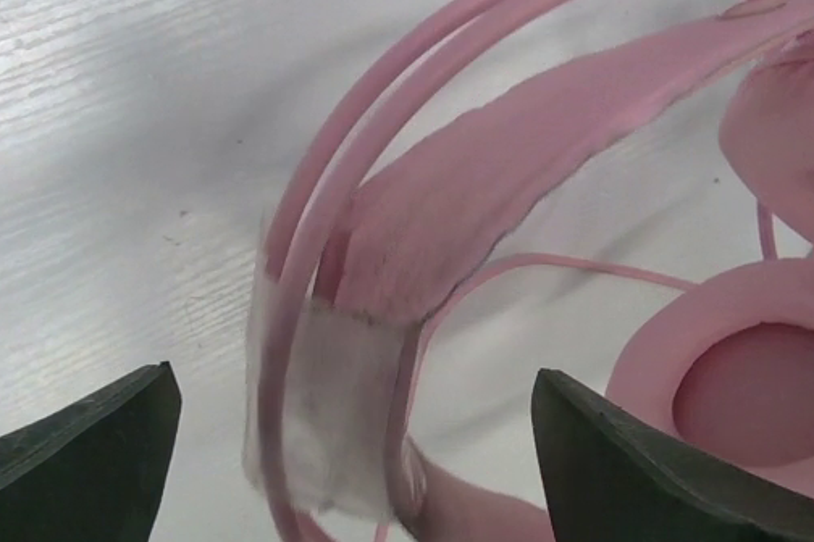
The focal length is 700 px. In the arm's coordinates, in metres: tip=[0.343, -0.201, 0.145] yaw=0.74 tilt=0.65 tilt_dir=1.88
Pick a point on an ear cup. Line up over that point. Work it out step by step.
Ear cup: at (795, 366)
Going straight down, the gripper lands at: (357, 379)
Error right in the picture ≈ 0.137 m
Error up in the picture ≈ -0.019 m
Picture right, in the arm's axes = (cos(yaw), sin(yaw)) = (cos(0.74), sin(0.74)) = (0.738, 0.674)
Picture up, in the arm's axes = (-sin(yaw), cos(yaw)) = (-0.674, 0.738)
Move = error right * picture right + error up * picture up = 0.137 * (0.738, 0.674) + (-0.019) * (-0.674, 0.738) = (0.114, 0.078) m
Goal = tip + move = (0.343, -0.201) + (0.114, 0.078) = (0.457, -0.123) m
Length of the move = sqrt(0.114^2 + 0.078^2) = 0.138 m
Already lined up (within 0.02 m)? 0.138 >= 0.02, so no
